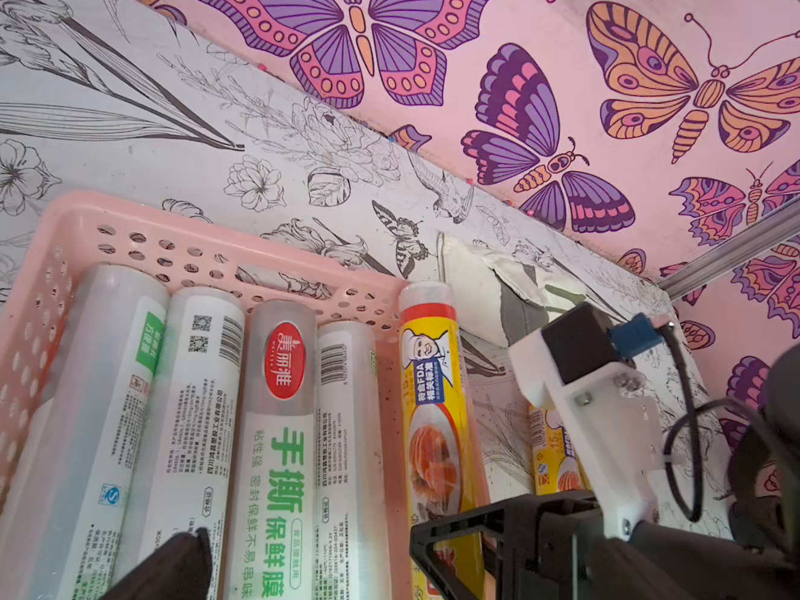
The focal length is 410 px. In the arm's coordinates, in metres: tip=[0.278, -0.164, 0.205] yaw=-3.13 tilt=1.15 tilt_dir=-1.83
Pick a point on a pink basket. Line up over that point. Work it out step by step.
Pink basket: pixel (92, 228)
Where the gripper would land: (250, 593)
Gap right in the picture ≈ -0.120 m
Gap up in the picture ≈ 0.154 m
Picture right, in the arm's axes = (cos(yaw), sin(yaw)) = (cos(-3.13), sin(-3.13)) = (-1.000, -0.012)
Picture up, in the arm's axes = (-sin(yaw), cos(yaw)) = (0.012, -1.000)
Move = gap right × picture right + gap up × picture up = -0.120 × (-1.000, -0.012) + 0.154 × (0.012, -1.000) = (0.122, -0.153) m
New position = tip + move = (0.278, -0.164) + (0.122, -0.153) = (0.400, -0.317) m
Distance to move = √(0.122² + (-0.153)²) = 0.196 m
Lined up to begin with (within 0.02 m)? 0.196 ≥ 0.02, so no
